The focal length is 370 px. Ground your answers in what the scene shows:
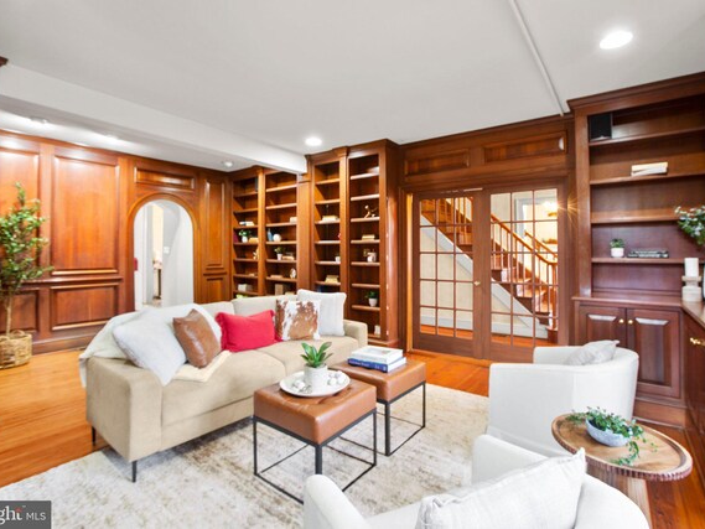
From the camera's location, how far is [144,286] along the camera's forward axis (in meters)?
8.64

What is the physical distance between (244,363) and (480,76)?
291cm

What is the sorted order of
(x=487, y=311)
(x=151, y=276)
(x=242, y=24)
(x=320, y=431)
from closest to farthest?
1. (x=320, y=431)
2. (x=242, y=24)
3. (x=487, y=311)
4. (x=151, y=276)

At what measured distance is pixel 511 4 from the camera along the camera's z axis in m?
2.05

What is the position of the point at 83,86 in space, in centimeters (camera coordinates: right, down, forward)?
(-230, -153, 322)

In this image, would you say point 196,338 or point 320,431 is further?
point 196,338

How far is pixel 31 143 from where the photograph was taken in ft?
15.3

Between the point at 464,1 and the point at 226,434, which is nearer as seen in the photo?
the point at 464,1

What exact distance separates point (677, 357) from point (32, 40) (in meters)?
5.18

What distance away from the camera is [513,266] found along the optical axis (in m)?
4.25

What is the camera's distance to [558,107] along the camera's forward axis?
3.51 metres

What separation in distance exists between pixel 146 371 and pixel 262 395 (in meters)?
0.73

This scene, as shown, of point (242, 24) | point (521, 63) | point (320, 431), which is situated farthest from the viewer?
point (521, 63)

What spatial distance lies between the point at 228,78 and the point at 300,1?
1191mm

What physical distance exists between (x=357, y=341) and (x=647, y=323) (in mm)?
2469

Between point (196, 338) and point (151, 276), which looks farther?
point (151, 276)

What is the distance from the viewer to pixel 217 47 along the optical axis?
2.58 m

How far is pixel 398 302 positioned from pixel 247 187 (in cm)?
367

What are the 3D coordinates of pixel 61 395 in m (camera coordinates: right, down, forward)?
(-2.68, 1.21, 3.47)

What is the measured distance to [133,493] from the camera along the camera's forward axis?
2.03 m

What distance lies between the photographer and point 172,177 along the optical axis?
5980mm

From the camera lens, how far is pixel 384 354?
2717 millimetres

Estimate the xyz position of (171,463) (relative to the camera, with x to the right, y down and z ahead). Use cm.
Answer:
(-112, 124, 232)
